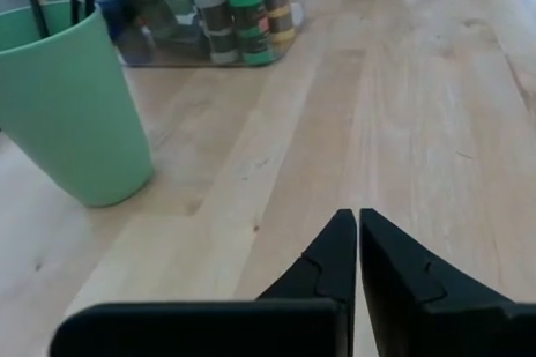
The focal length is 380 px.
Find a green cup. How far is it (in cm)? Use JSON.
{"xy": [50, 95], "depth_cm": 19.9}
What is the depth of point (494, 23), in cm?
42.5
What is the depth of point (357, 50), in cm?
41.1
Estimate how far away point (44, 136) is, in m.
0.212
